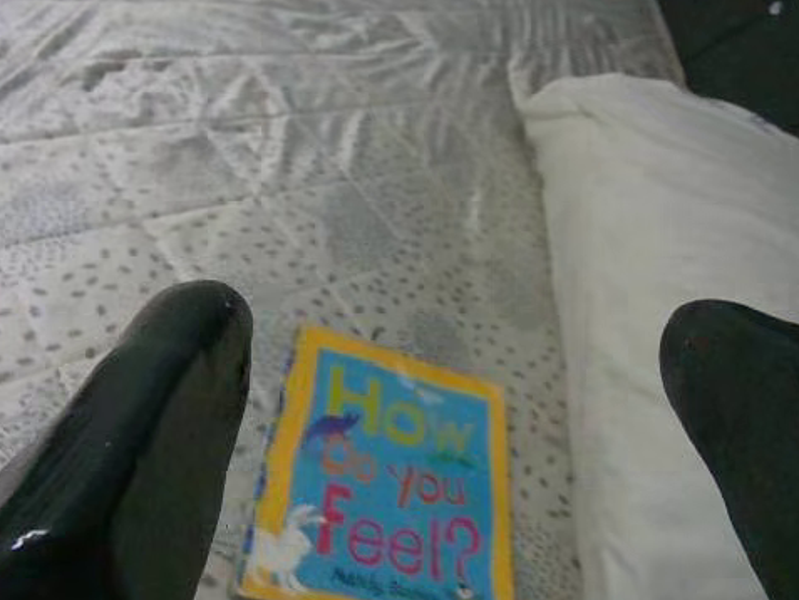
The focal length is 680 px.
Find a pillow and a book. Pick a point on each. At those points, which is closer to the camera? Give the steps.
Pillow: pixel (679, 200), depth ≈ 54.6 cm
Book: pixel (382, 510), depth ≈ 41.6 cm
Compare the depths: 41.6 < 54.6
Closer: book
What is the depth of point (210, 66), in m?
0.66
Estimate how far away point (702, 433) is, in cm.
9.6
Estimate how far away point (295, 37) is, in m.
0.76
